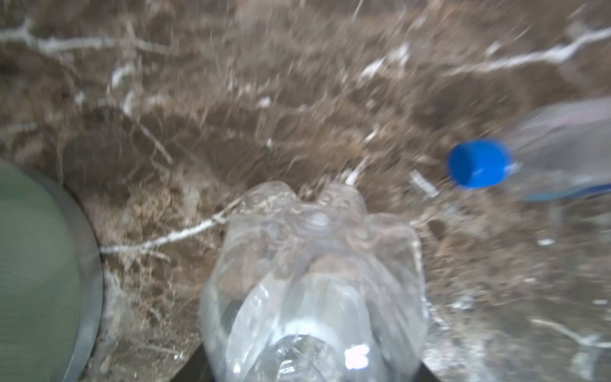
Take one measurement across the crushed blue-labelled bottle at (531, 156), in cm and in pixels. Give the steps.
Real size ≈ 5.4 cm
Endpoints: (527, 114), (537, 200)
Apparent size = sqrt((537 - 527)^2 + (200 - 114)^2) = 87 px
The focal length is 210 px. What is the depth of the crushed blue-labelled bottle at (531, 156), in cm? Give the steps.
Depth = focal length * real size / apparent size = 210 * 5.4 / 87 = 13.0 cm
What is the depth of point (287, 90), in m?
0.182
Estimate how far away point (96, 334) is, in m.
0.166
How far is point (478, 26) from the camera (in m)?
0.186
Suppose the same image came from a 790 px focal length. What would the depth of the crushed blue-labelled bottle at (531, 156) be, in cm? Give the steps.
Depth = focal length * real size / apparent size = 790 * 5.4 / 87 = 49.0 cm
